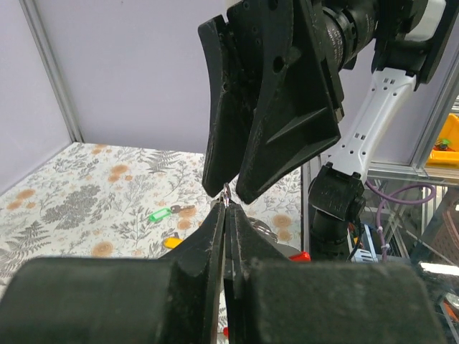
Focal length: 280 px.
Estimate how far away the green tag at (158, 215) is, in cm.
60.0
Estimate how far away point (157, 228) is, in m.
0.568
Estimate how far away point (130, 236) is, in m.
0.548
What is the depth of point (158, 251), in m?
0.519
